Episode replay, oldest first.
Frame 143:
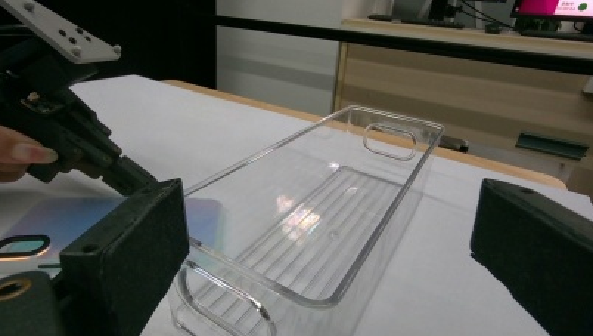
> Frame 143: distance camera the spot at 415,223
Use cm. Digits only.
28.7
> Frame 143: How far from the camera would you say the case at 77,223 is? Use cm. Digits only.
24.7
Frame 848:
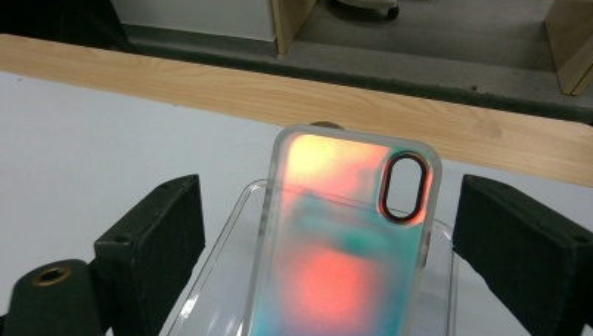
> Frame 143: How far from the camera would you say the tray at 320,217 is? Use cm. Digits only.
28.2
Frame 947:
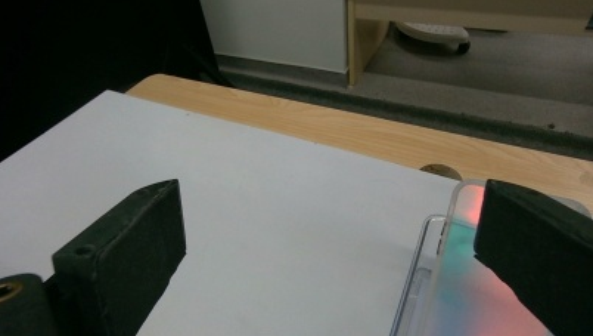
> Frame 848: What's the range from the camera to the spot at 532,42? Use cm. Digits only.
141.6
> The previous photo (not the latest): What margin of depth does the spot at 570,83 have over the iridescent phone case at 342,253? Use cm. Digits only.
103.7
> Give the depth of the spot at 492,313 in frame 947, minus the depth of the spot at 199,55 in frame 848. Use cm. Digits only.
-129.7
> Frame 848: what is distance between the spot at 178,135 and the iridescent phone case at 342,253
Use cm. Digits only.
21.0
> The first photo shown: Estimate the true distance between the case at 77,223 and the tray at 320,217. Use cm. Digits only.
19.4
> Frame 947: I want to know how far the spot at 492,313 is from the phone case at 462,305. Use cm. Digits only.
1.6
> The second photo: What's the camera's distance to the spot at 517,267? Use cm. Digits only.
7.6
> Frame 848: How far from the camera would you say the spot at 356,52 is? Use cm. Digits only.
144.7
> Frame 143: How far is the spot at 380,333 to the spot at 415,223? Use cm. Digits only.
12.8
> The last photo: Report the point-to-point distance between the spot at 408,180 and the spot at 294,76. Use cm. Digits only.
139.8
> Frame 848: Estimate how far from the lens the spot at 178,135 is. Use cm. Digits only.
29.3
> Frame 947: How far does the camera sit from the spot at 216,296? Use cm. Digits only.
28.0
